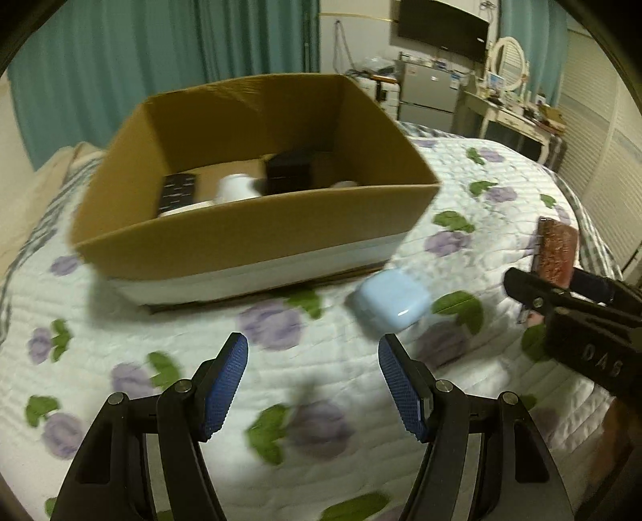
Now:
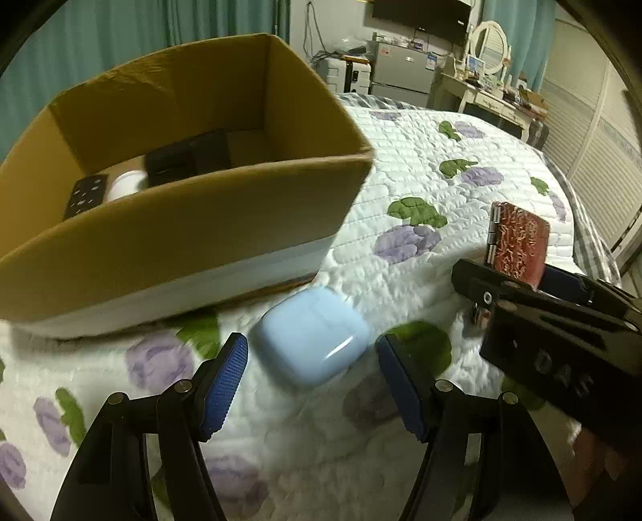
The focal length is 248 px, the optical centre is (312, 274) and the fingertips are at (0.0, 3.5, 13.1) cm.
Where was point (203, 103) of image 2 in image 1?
[286, 125]
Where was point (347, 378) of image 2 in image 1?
[414, 330]
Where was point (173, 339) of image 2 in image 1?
[281, 306]
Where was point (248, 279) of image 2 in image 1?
[336, 262]
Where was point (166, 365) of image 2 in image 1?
[276, 325]
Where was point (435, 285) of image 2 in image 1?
[471, 269]
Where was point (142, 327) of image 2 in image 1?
[247, 297]
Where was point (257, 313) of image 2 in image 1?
[346, 288]
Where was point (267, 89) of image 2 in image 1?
[339, 118]
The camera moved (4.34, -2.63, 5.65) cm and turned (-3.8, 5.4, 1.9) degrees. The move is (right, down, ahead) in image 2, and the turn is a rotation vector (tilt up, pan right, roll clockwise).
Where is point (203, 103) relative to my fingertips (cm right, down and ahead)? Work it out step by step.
Match in image 1: (286, 125)
Lens distortion: too large to triangulate
Depth ≈ 17.3 cm
Right of the camera ≈ -10.1 cm
Down from the camera ≈ -15.9 cm
Offset = (right, down, depth) - fingertips = (-10.1, -15.9, 17.3) - (0.0, 3.5, 13.1) = (-10.1, -19.4, 4.2) cm
Between the fingers? no
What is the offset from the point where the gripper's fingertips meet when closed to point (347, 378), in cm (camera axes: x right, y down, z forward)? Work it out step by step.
Match in image 1: (414, 330)
Lens distortion: small
Corrected for the turn = (414, 330) rotated by (3.8, -5.4, -1.9) degrees = (388, 309)
Shift in y = 309 - 378 = -69 px
Pixels from centre = 309 - 274 = 35 px
Depth = (focal length * move down - pixels from centre * move ahead) / shift = (248 * (-2.63) - 35 * 5.65) / (-69) = (-652.24 - 197.75) / (-69) = -849.99 / (-69) = 12.3 cm
Right of the camera ≈ 1.9 cm
Down from the camera ≈ 5.6 cm
Offset = (right, down, depth) - fingertips = (1.9, 5.6, 12.3) - (0.0, 3.5, 13.1) = (1.9, 2.1, -0.8) cm
Between the fingers? no
